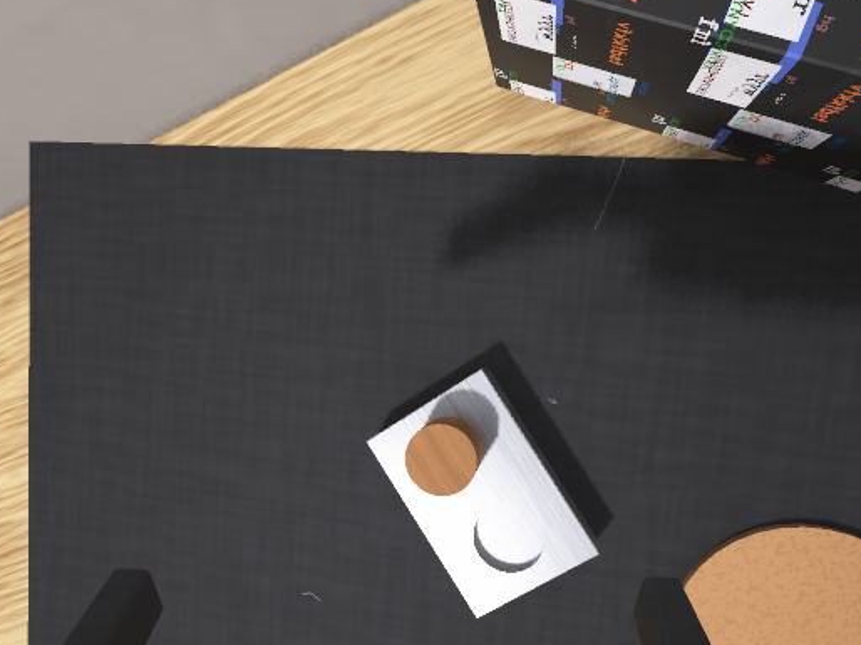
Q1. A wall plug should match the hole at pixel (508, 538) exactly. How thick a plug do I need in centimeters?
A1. 2.9

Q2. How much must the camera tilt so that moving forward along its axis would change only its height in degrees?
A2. 12

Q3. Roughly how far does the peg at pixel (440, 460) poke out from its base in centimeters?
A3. 1.8

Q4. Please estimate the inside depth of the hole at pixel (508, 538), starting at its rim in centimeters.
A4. 0.4

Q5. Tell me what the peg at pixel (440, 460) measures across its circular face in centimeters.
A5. 2.8

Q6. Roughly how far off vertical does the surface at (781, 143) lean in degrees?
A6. 0

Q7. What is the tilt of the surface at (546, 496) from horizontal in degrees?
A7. 0

